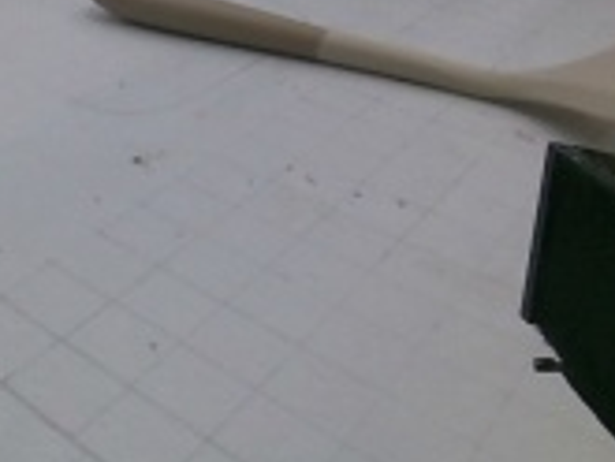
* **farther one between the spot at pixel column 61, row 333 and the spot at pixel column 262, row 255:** the spot at pixel column 262, row 255
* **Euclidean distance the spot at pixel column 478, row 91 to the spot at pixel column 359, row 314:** 14.9cm
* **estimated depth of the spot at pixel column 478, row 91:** 34.1cm
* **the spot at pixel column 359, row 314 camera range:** 22.8cm
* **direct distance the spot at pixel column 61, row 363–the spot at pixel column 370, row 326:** 8.2cm
